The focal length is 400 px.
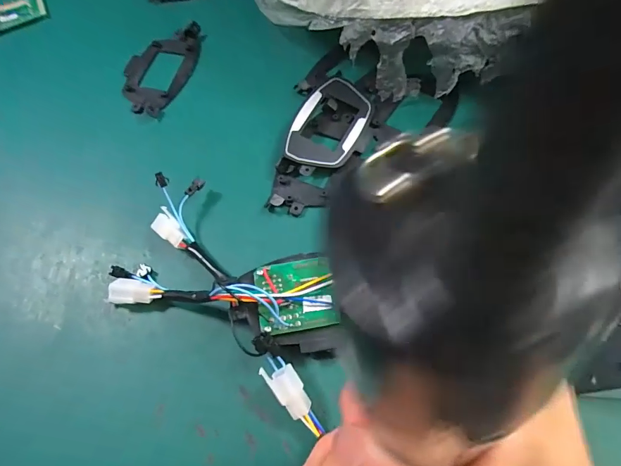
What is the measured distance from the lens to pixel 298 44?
41.8cm

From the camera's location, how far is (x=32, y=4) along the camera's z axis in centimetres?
47.5

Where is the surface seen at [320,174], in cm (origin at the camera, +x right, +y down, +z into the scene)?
(0.8, -5.1, 34.6)

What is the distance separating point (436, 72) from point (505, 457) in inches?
11.83

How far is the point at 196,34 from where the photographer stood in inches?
17.10

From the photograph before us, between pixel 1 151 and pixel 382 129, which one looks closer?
pixel 382 129

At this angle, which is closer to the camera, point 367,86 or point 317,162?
point 317,162

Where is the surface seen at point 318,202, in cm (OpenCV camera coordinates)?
(0.7, -2.6, 33.9)

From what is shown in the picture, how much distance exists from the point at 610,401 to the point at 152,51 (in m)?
0.510

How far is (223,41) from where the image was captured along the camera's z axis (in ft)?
1.408

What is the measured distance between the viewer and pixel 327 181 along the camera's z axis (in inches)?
13.53

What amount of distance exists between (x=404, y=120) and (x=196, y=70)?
221 mm

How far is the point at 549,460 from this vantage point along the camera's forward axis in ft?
0.357

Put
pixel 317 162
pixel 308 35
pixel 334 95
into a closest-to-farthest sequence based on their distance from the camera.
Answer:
pixel 317 162
pixel 334 95
pixel 308 35

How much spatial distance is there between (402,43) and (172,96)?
226 mm

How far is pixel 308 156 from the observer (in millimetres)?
342

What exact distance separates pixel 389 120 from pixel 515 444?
0.310m

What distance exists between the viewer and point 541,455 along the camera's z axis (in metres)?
0.109

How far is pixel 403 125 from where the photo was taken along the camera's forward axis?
1.201 feet

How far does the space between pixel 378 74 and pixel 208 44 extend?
19.6 centimetres

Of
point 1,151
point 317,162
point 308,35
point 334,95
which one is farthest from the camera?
point 1,151

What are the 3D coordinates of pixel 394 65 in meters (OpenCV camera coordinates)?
(0.075, -0.150, 0.357)
